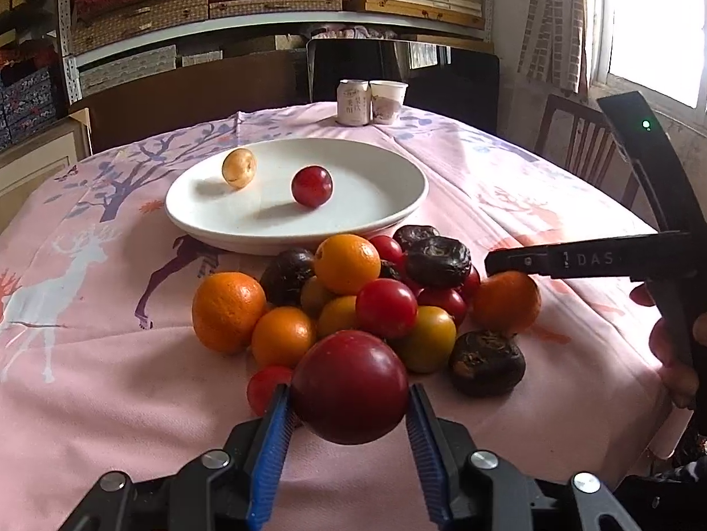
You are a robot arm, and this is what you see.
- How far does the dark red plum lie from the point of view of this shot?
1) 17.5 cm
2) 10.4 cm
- 2) 10.4 cm
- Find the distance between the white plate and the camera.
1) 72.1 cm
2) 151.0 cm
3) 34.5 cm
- 3) 34.5 cm
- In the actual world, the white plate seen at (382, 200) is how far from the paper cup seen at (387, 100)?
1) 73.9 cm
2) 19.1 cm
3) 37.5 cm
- 3) 37.5 cm
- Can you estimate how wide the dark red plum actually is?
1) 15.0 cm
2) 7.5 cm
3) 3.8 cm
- 3) 3.8 cm
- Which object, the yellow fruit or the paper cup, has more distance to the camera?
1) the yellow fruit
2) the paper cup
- 2) the paper cup
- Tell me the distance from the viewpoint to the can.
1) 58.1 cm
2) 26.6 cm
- 1) 58.1 cm
